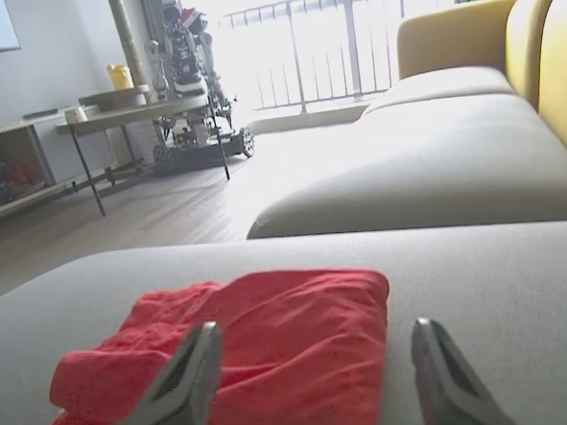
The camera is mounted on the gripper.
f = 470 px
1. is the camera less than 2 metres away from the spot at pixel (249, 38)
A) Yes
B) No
B)
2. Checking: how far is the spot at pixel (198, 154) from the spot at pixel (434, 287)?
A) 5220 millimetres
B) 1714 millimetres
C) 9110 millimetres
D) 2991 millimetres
D)
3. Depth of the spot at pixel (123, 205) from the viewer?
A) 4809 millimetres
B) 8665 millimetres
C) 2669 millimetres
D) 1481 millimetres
C)
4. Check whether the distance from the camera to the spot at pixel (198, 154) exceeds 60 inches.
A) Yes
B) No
A)
